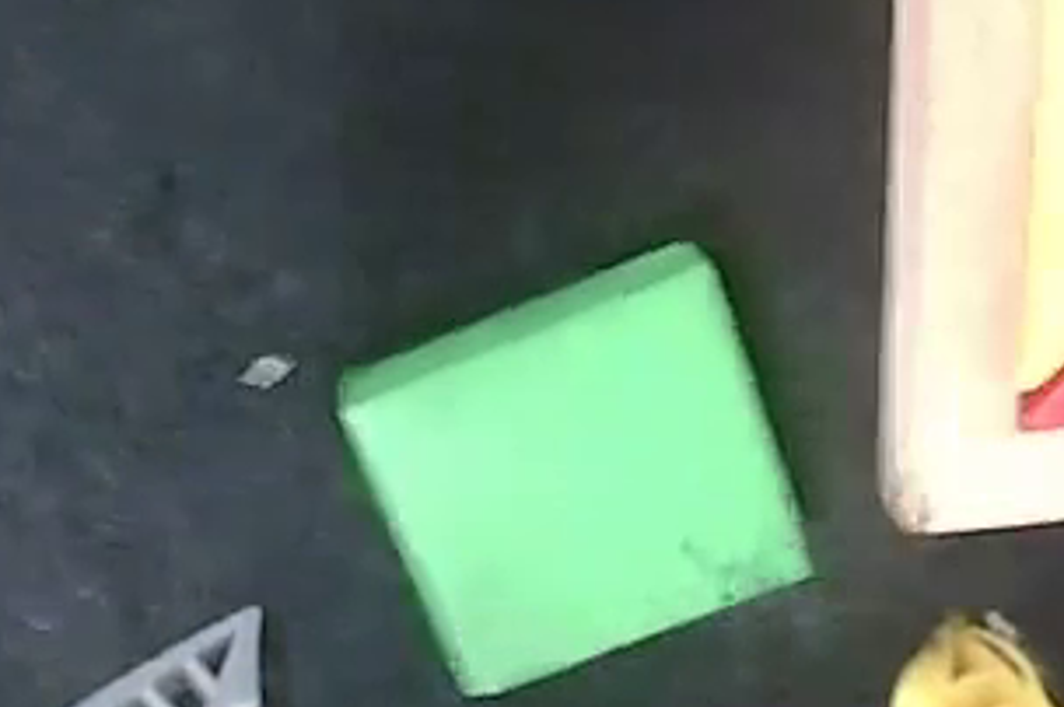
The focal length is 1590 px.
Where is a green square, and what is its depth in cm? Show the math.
Position in the image: (575, 470)
Opposite edges: (394, 542), (760, 402)
Apparent size = √((760 - 394)² + (542 - 402)²) = 392 px
Physical size ≈ 3.6 cm
Distance from the camera = focal length · physical size / apparent size = 1590 · 3.6 / 392 = 14.6 cm
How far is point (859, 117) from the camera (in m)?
0.14
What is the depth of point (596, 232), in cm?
14.8
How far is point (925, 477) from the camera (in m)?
0.15
